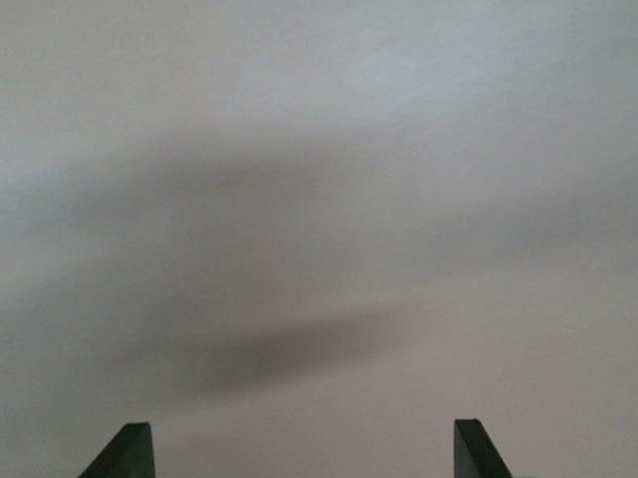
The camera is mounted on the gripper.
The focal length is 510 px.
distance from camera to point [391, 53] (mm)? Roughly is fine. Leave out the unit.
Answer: 249
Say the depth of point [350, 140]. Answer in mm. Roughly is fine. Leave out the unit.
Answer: 259
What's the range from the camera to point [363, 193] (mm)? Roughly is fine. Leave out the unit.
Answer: 266
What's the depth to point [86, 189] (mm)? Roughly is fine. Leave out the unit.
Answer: 266
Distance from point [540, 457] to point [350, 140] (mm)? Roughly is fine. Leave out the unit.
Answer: 222
